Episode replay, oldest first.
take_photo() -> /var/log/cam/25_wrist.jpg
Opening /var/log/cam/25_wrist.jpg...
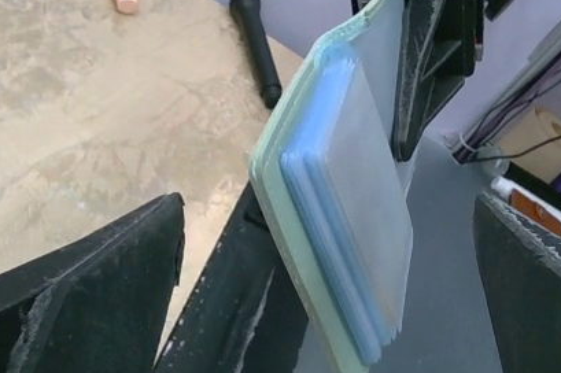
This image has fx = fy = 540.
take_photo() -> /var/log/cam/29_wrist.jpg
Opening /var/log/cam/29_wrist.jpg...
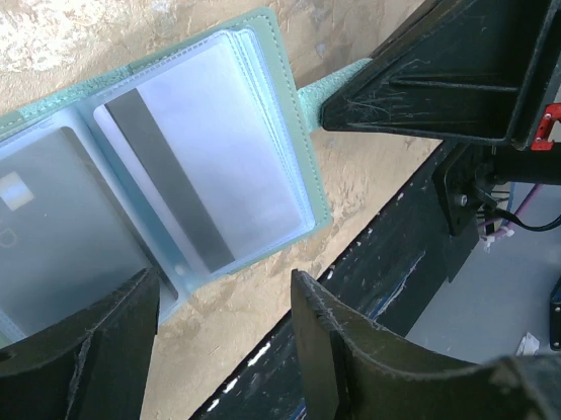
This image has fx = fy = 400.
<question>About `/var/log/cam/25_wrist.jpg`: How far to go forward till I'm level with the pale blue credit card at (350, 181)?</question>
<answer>Around 1.3 cm.</answer>
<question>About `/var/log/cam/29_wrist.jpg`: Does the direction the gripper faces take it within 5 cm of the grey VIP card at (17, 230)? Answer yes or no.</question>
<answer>No.</answer>
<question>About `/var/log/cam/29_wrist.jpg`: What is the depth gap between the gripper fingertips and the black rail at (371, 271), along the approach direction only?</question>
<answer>Around 7.6 cm.</answer>
